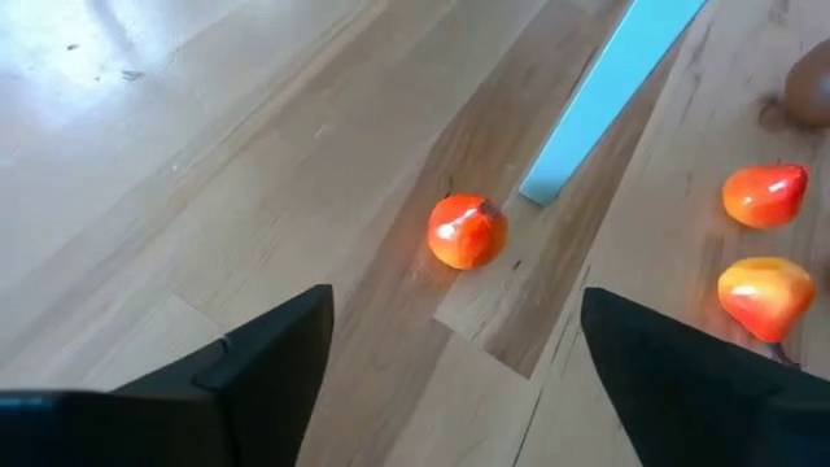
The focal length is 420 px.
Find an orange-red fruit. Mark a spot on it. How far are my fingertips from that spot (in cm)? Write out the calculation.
Where the fingertips would meet: pixel (456, 310), depth ≈ 11.0 cm
Orange-red fruit: pixel (468, 221), depth ≈ 15.7 cm
Forward = object depth - fingertip depth = 15.7 - 11.0 = 4.7 cm
Right of the fingertips ≈ 0.9 cm
Down from the fingertips ≈ -2.5 cm
Distance = √(forward² + right² + down²) = √(4.7² + 0.9² + (-2.5)²) = 5.4 cm
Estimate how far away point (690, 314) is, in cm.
18.2
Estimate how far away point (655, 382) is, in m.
0.077
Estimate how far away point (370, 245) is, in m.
0.175
